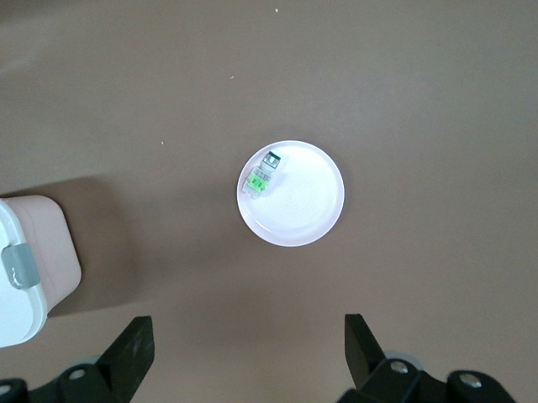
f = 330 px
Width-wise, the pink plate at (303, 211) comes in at 19cm.
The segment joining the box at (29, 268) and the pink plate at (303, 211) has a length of 43cm.
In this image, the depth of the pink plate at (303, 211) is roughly 58cm.
